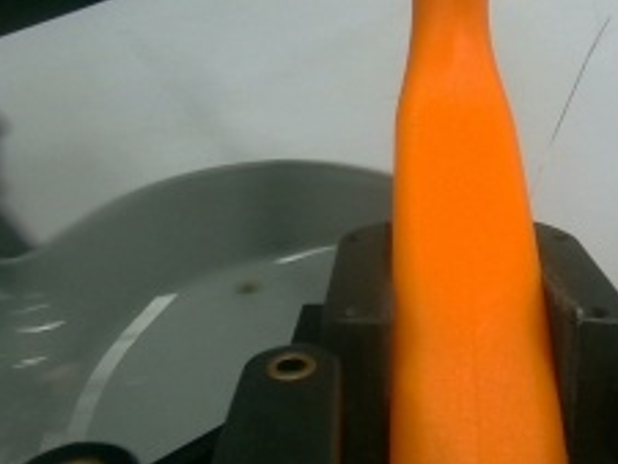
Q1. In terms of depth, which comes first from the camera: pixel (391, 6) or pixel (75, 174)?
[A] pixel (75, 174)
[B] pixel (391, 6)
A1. A

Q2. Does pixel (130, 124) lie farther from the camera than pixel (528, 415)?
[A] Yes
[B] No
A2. A

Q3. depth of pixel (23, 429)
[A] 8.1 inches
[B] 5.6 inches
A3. A

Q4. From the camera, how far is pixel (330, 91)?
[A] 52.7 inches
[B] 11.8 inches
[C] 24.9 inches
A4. B

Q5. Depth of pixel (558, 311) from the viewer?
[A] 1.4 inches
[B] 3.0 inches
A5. B

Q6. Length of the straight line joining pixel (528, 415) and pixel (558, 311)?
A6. 0.6 inches

